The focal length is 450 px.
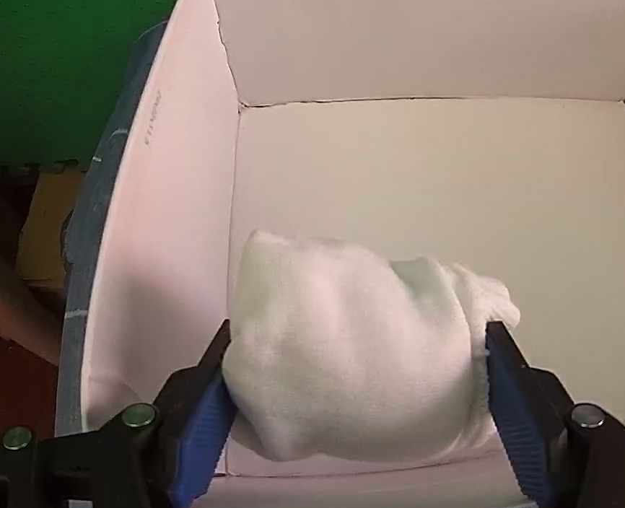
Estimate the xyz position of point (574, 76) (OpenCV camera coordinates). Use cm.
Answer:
(17.1, -11.4, 23.7)

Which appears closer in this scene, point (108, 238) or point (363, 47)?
point (108, 238)

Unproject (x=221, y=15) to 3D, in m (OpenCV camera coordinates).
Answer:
(-0.050, -0.121, 0.203)

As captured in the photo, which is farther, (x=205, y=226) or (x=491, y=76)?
(x=491, y=76)

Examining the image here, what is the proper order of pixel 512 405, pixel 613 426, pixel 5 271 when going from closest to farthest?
pixel 613 426 < pixel 512 405 < pixel 5 271

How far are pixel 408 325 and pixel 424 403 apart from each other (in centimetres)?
1.9

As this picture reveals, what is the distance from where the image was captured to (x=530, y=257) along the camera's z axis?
0.704ft

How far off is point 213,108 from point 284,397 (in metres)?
0.156

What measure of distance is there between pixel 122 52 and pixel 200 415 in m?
0.465

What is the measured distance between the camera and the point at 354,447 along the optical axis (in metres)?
0.100

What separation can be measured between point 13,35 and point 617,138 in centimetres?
60.9

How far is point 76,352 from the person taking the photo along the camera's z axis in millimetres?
207

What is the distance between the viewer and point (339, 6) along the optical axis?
0.662ft

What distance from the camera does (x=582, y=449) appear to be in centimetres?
6.5

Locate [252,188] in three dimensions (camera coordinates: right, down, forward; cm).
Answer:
(-3.4, -3.6, 24.2)

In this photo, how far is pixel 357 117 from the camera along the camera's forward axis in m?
0.257

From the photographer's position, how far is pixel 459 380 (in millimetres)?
100

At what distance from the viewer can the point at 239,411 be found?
10.5 centimetres

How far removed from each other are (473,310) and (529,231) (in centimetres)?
13.8

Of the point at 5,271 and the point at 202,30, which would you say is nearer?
the point at 202,30

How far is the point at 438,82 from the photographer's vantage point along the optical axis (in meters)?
0.248

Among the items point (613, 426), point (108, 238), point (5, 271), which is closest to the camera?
point (613, 426)
